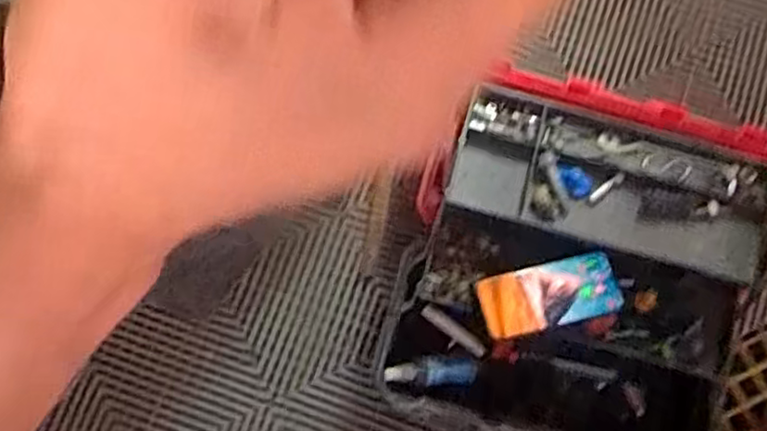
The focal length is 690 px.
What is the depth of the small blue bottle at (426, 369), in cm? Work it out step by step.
Opposite edges: (384, 374), (479, 369)
True size: about 12.0 cm
Apparent size = sqrt((479 - 384)^2 + (374 - 369)^2) = 95 px
Depth = focal length * true size / apparent size = 690 * 12.0 / 95 = 87.2 cm
